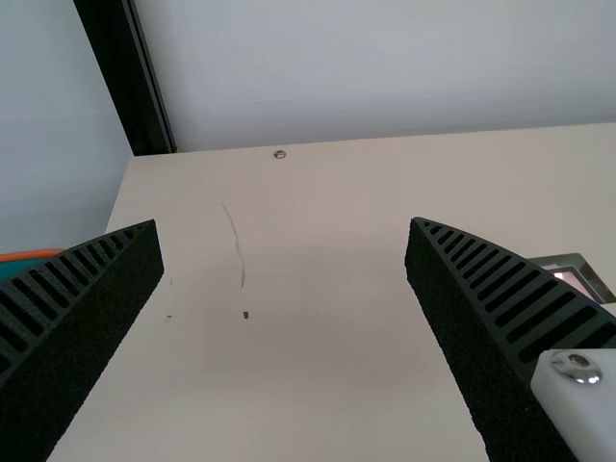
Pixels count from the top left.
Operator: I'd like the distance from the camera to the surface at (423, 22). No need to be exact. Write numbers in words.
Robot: Forty-two centimetres
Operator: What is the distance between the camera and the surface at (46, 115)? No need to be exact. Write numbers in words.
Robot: Forty-three centimetres
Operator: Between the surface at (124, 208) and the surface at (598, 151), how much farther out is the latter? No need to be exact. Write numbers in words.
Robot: Six centimetres
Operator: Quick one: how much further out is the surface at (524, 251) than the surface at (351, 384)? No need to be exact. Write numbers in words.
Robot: Eight centimetres
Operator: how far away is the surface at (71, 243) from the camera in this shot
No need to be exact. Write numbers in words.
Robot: Fifty-six centimetres
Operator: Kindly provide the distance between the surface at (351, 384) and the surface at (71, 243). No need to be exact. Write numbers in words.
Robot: Forty-nine centimetres
